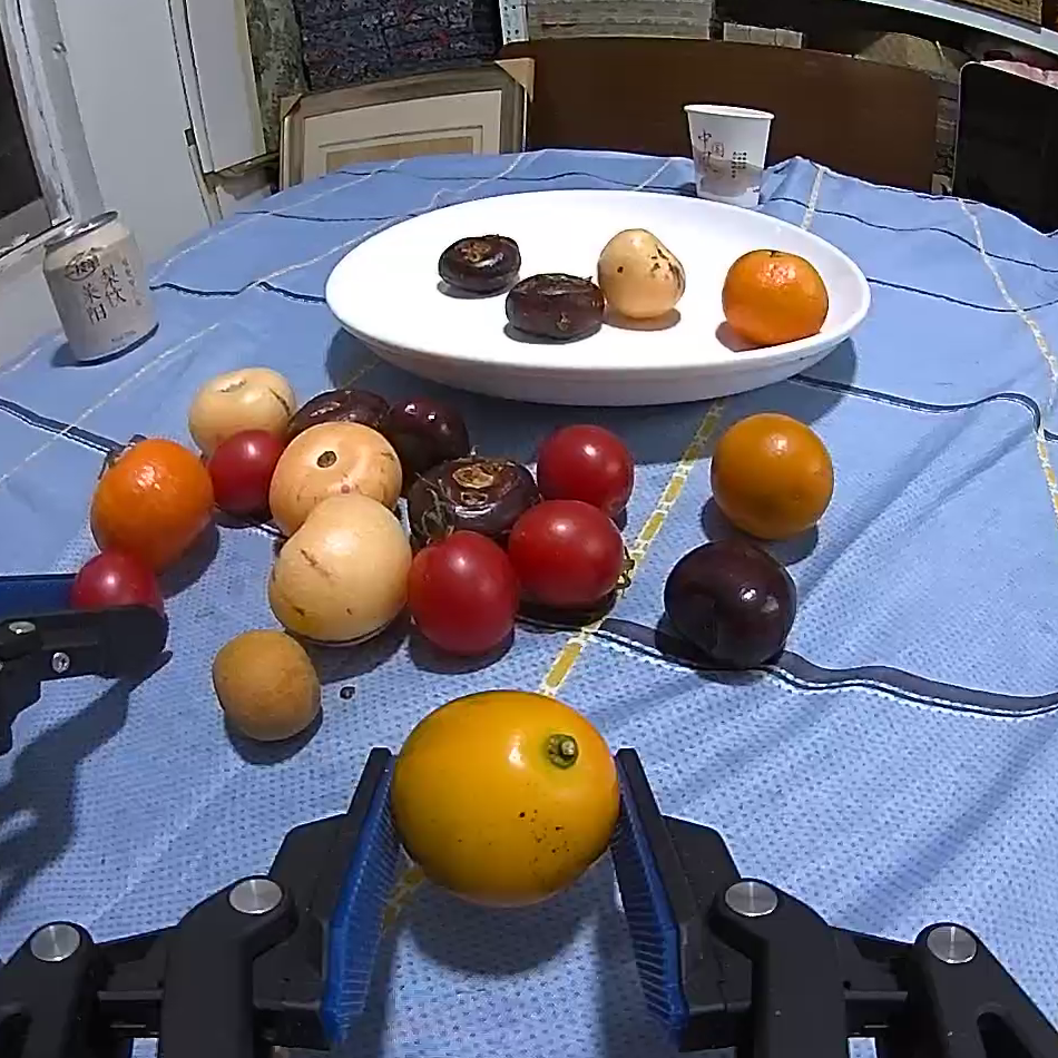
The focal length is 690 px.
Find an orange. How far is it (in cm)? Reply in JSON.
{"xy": [771, 467], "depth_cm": 18.1}
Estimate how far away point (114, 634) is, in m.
0.16
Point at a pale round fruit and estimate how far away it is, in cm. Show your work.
Pixel: (264, 678)
Edge pixels: (245, 633), (288, 737)
Apparent size = √((288 − 245)² + (737 − 633)²) = 113 px
Actual size ≈ 2.7 cm
Depth = focal length × actual size / apparent size = 690 × 2.7 / 113 = 16.5 cm
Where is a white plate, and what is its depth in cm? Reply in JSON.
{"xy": [388, 296], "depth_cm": 31.4}
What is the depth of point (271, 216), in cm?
54.5
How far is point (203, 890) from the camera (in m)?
0.13
